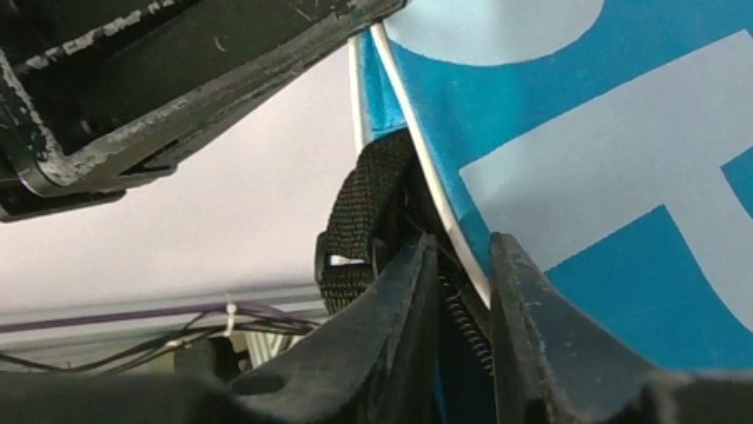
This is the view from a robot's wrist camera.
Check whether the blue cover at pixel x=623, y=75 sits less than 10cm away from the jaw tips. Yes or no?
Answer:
yes
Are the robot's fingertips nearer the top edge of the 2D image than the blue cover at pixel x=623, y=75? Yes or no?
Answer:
no
